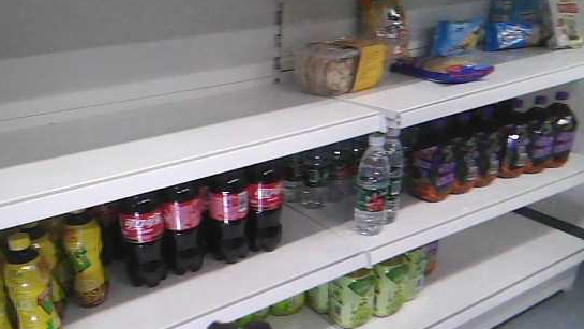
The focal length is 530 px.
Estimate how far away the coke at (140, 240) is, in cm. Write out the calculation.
Real size: about 6.8 cm
Opposite edges: (123, 243), (160, 238)
Size in pixels = sqrt((160 - 123)^2 + (243 - 238)^2) = 37 px
Depth = focal length * real size / size in pixels = 530 * 6.8 / 37 = 97.4 cm
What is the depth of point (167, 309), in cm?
95.8
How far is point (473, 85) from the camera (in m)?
1.121
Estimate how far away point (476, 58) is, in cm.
137.3
